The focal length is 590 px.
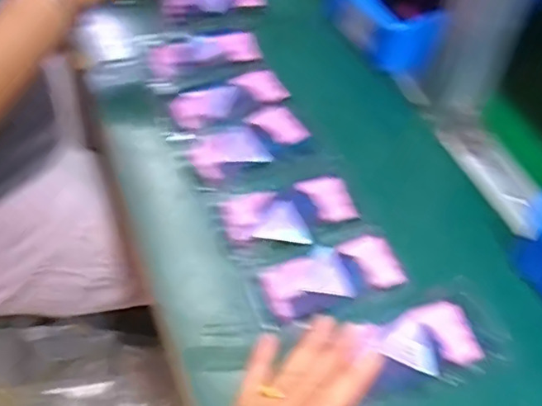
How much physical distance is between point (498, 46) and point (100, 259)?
493 mm

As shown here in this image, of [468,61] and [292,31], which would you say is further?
[292,31]

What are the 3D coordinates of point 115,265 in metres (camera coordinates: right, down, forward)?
(-0.192, 0.077, 0.723)

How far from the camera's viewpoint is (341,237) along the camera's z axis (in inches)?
19.12

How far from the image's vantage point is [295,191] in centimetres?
50.7

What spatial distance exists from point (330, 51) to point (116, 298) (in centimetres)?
40.6

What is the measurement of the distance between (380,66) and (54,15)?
324 millimetres

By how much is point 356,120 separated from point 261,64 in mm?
118

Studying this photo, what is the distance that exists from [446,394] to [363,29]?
1.199ft

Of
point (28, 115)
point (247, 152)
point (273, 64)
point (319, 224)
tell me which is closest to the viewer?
point (319, 224)

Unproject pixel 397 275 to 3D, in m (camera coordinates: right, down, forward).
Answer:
(0.099, 0.056, 0.457)

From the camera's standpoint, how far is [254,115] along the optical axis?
0.56 meters

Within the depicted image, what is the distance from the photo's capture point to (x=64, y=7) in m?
0.56

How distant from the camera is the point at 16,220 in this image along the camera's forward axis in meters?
0.66

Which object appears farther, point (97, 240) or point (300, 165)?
point (97, 240)

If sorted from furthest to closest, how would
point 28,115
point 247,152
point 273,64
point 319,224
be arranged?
point 28,115
point 273,64
point 247,152
point 319,224

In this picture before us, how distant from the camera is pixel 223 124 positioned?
1.822 ft

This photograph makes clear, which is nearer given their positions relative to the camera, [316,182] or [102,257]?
[316,182]

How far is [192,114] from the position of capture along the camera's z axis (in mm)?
565

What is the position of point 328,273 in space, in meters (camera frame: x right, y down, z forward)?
(0.045, 0.056, 0.464)

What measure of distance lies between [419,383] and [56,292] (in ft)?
1.52

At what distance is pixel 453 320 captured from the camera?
43.7cm

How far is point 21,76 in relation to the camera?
1.895ft
